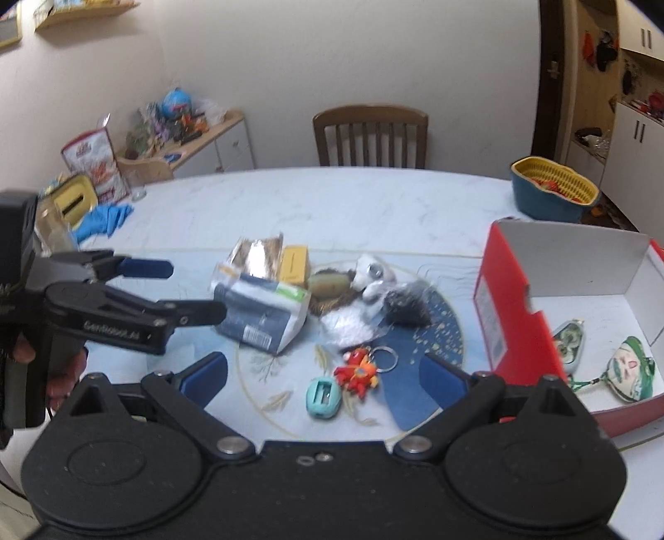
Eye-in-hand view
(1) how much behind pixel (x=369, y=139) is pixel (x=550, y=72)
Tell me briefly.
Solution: It's 0.581 m deeper.
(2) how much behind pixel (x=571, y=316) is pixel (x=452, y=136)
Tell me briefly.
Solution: It's 0.841 m deeper.
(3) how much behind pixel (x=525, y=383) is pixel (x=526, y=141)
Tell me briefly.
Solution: It's 0.861 m deeper.
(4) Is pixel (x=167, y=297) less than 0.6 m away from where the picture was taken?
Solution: Yes
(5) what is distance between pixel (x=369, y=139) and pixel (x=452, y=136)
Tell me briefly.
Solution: The distance is about 0.367 m.
